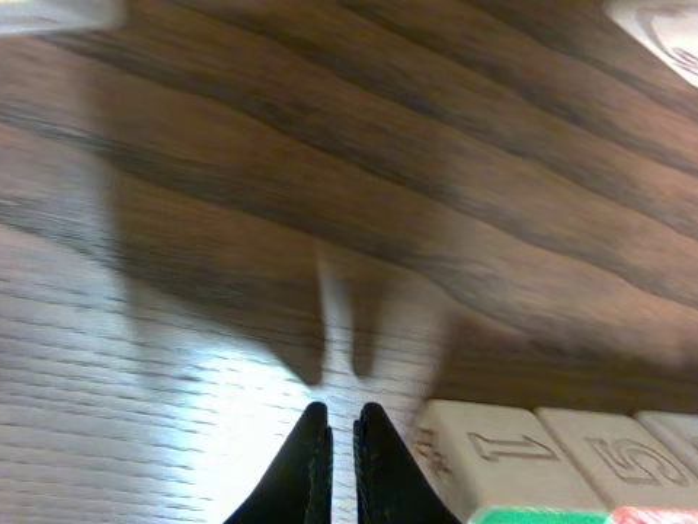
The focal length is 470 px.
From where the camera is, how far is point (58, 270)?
0.277ft

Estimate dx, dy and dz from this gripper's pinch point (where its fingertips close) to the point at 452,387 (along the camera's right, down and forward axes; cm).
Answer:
(2.7, -0.4, 1.6)

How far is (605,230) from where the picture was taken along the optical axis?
0.10 m

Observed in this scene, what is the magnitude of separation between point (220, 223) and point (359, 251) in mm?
27

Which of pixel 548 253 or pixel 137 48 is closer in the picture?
pixel 137 48

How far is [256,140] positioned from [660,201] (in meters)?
0.09

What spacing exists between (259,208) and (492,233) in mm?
47

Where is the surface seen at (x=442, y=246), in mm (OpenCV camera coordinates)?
(19, -3, 97)

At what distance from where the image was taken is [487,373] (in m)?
0.11

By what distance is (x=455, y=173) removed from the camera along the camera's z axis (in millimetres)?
91

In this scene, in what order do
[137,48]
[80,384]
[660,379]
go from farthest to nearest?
[660,379] → [80,384] → [137,48]

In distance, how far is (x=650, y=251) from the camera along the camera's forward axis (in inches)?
4.18

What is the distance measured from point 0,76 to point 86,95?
0.01 m

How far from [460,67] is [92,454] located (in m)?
0.11

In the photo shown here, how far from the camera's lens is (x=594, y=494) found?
9.3 centimetres

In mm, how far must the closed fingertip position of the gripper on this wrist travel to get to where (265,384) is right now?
18

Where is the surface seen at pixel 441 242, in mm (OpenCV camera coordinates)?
(19, -4, 96)

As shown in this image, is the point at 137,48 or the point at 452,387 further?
the point at 452,387

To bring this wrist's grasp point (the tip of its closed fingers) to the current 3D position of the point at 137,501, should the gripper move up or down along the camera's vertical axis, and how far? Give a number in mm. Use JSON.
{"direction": "down", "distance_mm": 22}

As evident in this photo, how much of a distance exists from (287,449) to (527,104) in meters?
0.07

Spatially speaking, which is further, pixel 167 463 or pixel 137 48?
pixel 167 463

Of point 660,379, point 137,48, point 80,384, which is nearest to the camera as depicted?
point 137,48

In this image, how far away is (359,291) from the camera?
97 mm

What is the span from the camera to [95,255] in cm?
8.5

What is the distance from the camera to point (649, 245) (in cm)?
10.5

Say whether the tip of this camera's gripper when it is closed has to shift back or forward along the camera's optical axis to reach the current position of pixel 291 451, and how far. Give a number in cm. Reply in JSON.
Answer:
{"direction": "back", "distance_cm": 2.4}

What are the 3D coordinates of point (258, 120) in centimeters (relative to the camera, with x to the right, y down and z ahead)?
(-1.6, -2.4, 8.1)
